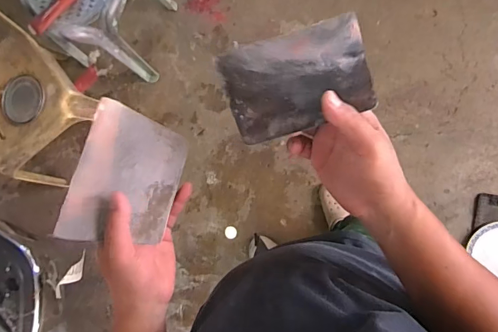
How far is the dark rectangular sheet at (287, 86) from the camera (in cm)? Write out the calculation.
Opposite edges: (228, 104), (367, 62)
Physical size ≈ 13.7 cm
Size in the image = √((367 - 228)² + (104 - 62)²) = 145 px
Focal length ≈ 410 px
Distance from the camera = focal length × physical size / size in the image = 410 × 13.7 / 145 = 38.7 cm
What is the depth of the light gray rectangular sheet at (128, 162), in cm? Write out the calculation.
Opposite edges: (118, 101), (69, 240)
Physical size ≈ 14.8 cm
Size in the image = √((118 - 69)² + (240 - 101)²) = 147 px
Distance from the camera = focal length × physical size / size in the image = 410 × 14.8 / 147 = 41.3 cm
